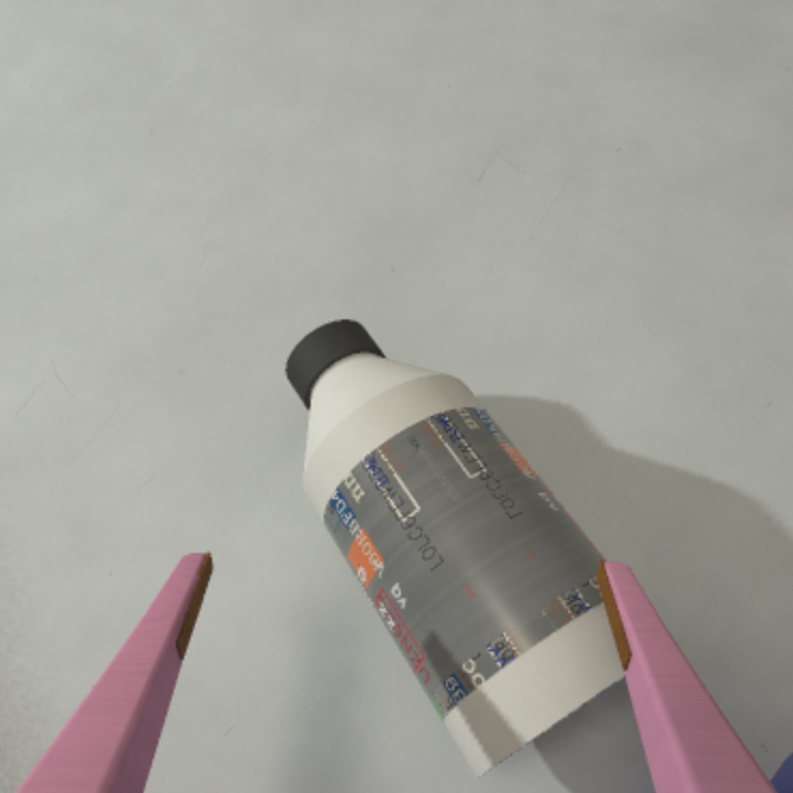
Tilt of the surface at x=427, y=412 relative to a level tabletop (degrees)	16
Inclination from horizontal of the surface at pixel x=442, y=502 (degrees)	6
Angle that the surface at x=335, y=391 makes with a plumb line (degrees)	51
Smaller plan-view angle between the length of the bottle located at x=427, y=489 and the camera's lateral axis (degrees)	59
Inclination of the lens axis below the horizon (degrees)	59
